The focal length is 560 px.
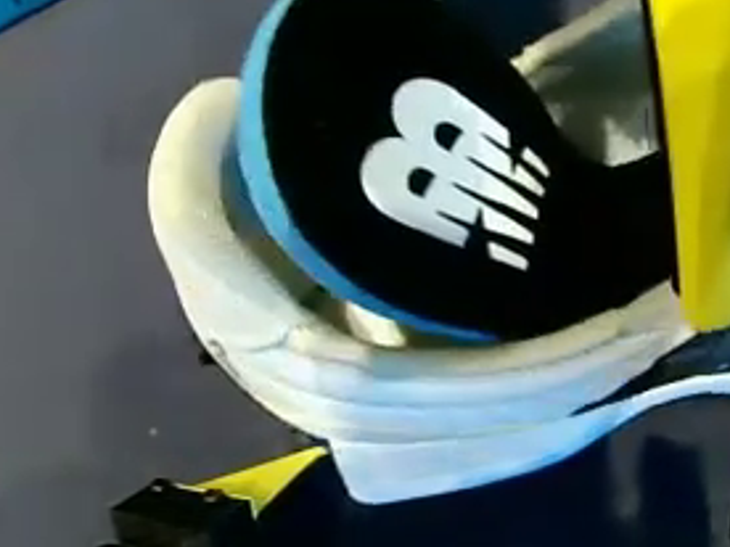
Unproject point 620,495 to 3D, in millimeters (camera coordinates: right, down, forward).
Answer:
(80, 76, 161)

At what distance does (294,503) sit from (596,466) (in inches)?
4.60

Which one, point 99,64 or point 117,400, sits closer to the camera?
point 117,400

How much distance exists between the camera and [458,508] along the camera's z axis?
6.83 inches

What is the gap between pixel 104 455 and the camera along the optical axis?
0.210m

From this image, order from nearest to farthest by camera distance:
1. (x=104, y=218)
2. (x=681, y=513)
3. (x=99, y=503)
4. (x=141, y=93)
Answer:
(x=681, y=513)
(x=99, y=503)
(x=104, y=218)
(x=141, y=93)

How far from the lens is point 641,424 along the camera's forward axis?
0.167m

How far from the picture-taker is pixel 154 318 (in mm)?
224

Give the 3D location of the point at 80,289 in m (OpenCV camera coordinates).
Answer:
(-0.136, 0.009, 0.239)

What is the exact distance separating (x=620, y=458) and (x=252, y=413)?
0.130 metres

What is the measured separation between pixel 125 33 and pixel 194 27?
5.5 centimetres

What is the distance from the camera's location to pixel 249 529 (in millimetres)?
78

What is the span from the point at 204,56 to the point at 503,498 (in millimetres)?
244

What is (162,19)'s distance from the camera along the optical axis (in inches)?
11.36

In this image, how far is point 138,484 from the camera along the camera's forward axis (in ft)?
0.666

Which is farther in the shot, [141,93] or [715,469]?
[141,93]

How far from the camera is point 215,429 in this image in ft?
0.664
